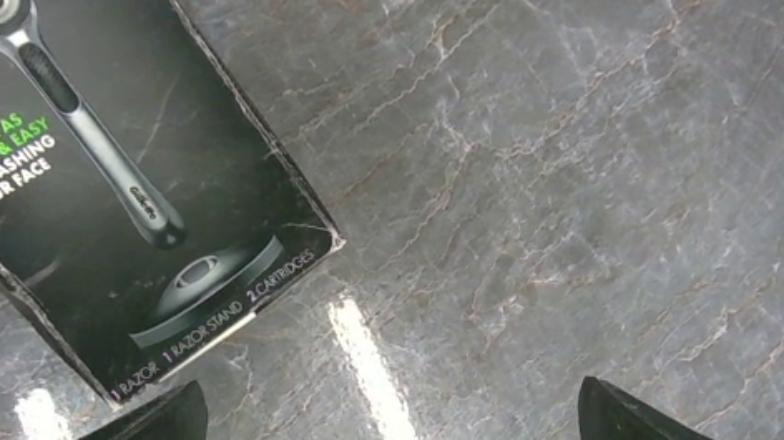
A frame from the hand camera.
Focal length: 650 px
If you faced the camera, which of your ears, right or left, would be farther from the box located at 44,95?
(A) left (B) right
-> (A)
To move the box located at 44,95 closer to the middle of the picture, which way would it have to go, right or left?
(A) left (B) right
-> (B)
